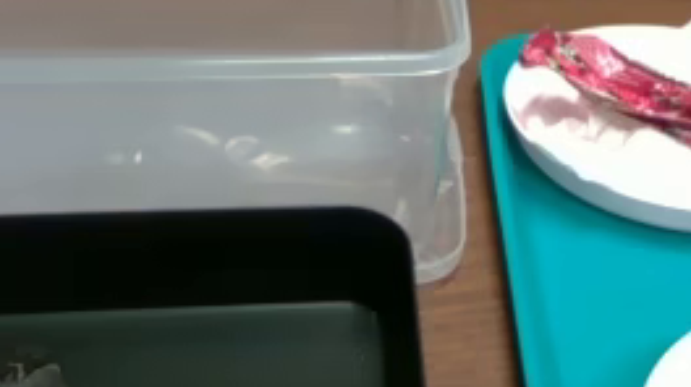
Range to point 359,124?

Approximately 31.1 cm.

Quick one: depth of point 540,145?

Approximately 39.4 cm.

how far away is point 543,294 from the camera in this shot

Approximately 34.5 cm.

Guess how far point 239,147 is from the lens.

Approximately 31.5 cm.

